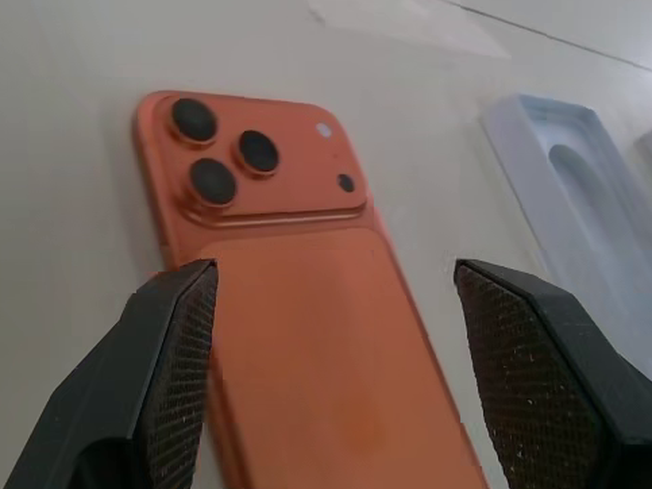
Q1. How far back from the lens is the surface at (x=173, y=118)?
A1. 14.5 centimeters

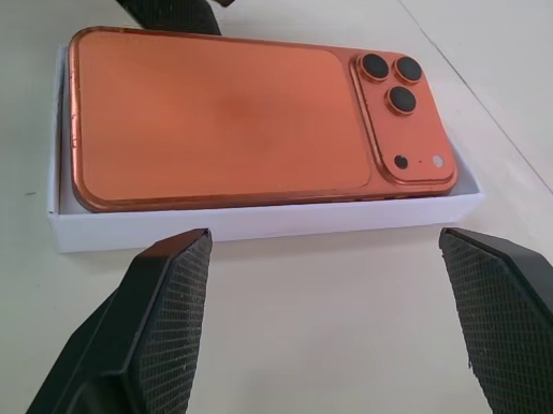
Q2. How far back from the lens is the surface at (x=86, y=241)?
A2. 15.0 centimeters

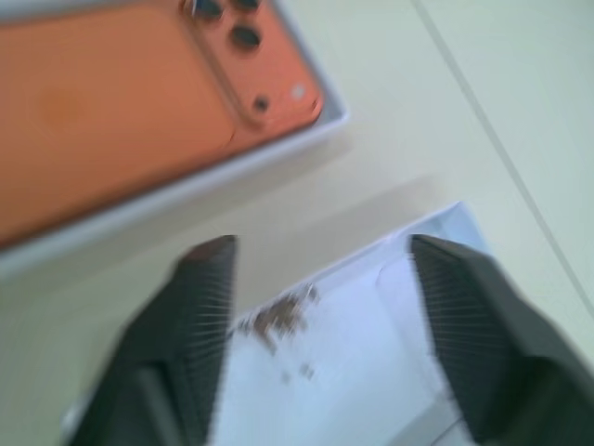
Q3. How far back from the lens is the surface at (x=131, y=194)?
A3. 14.6 centimeters

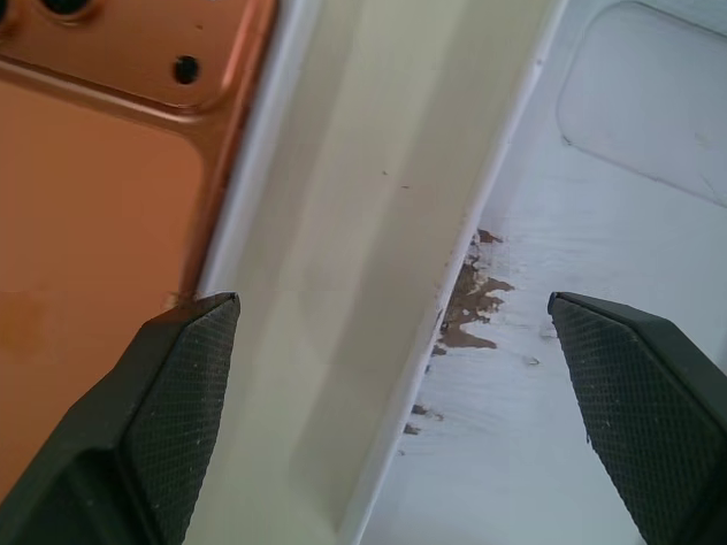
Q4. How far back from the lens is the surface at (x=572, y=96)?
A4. 13.5 centimeters

